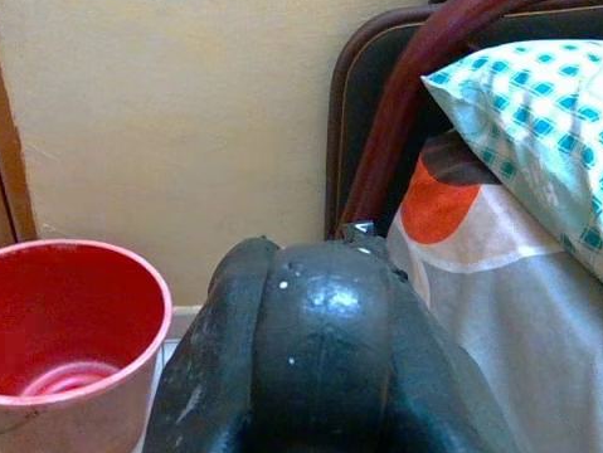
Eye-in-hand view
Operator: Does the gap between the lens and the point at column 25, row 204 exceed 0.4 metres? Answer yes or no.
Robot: yes
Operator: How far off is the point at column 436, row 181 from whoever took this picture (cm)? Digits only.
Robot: 54.0
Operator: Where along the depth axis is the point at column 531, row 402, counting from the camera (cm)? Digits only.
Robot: 40.8
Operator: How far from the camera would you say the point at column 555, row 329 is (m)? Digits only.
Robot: 0.397
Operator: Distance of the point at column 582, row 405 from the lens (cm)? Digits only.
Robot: 36.8
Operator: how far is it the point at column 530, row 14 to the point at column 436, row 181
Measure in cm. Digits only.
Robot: 19.5
